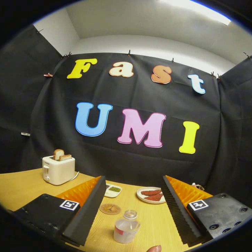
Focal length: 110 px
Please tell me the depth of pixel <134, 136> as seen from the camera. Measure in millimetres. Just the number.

848

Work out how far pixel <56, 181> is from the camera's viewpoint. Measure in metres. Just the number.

0.47

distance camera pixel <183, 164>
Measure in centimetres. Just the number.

78

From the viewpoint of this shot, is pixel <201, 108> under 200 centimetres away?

yep

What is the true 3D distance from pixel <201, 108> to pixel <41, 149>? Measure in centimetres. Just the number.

159

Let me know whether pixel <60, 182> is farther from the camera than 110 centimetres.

nope

